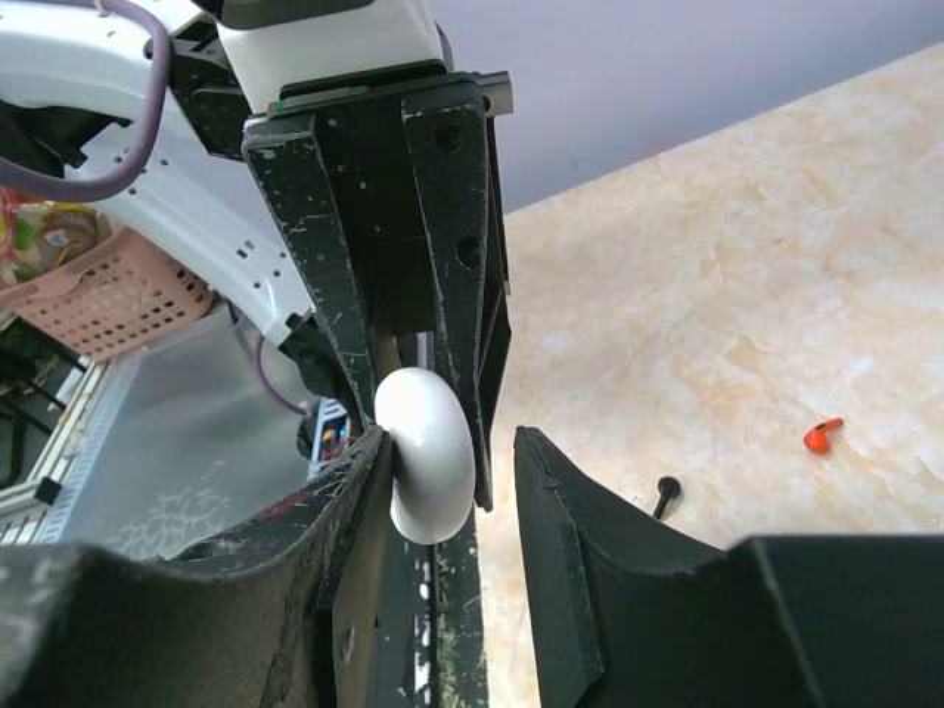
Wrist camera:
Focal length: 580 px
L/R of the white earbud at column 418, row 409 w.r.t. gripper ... left
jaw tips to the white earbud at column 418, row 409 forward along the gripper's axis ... 0.3 in
